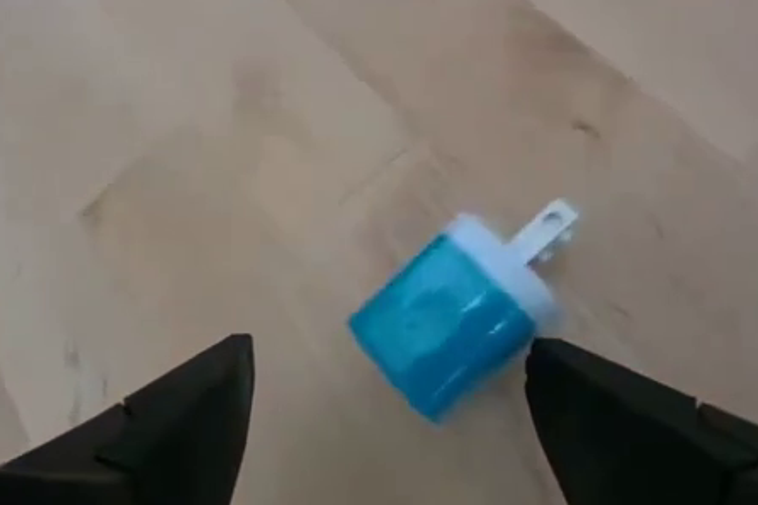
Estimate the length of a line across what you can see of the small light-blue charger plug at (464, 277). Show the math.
True size ≈ 2.5 cm
Opposite edges: (430, 242), (528, 344)
Size in pixels = sqrt((528 - 430)^2 + (344 - 242)^2) = 141 px
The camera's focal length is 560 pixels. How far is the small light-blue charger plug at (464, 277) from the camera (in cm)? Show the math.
Depth = focal length * true size / size in pixels = 560 * 2.5 / 141 = 9.9 cm
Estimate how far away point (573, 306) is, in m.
0.119
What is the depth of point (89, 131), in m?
0.168
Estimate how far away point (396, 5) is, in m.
0.148
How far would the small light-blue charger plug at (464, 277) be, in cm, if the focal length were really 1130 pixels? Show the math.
Depth = focal length * true size / size in pixels = 1130 * 2.5 / 141 = 20.0 cm
